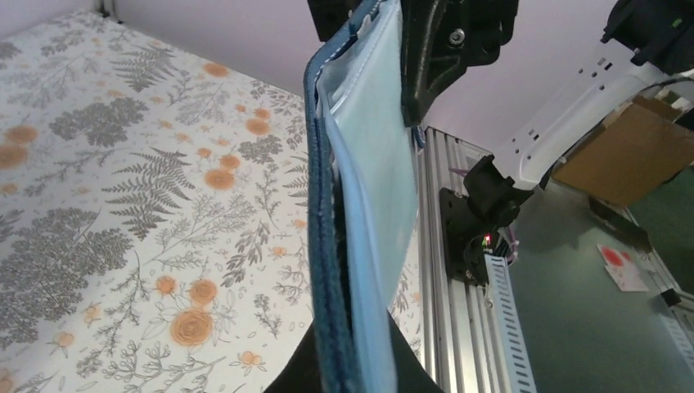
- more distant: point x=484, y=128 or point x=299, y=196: point x=484, y=128
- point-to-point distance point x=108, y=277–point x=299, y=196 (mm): 262
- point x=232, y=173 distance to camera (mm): 521
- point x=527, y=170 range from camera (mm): 467
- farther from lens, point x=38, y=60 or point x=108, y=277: point x=38, y=60
